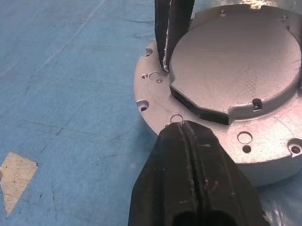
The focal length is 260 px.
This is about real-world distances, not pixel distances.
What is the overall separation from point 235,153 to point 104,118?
87 millimetres

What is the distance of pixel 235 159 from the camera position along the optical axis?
9.5 cm

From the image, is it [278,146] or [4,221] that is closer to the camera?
[278,146]

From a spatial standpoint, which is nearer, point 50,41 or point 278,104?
point 278,104

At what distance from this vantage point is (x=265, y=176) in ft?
0.33

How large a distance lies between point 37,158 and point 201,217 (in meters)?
0.12

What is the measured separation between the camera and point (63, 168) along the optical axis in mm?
144

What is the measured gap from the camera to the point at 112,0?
0.24 m

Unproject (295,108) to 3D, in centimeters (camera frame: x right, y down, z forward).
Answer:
(5.5, -0.2, 10.0)

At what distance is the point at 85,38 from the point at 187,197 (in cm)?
18.2

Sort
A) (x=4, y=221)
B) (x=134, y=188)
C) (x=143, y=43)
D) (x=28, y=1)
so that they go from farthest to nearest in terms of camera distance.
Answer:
(x=28, y=1) > (x=143, y=43) > (x=4, y=221) > (x=134, y=188)

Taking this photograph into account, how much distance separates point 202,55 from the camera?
11.7cm

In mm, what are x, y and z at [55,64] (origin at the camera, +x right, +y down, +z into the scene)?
(-73, -37, 199)

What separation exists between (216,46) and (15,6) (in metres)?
0.24

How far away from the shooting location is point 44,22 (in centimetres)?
23.9

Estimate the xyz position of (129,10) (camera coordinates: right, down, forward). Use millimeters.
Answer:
(-19, -90, 226)

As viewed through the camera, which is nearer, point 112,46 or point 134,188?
point 134,188

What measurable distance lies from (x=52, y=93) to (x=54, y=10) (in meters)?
0.11

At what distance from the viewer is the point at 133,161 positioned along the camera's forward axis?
138mm

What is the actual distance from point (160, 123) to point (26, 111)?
108 mm

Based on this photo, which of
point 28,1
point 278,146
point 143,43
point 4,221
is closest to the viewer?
point 278,146

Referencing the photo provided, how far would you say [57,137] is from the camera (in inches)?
6.18

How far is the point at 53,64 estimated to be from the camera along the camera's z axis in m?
0.20
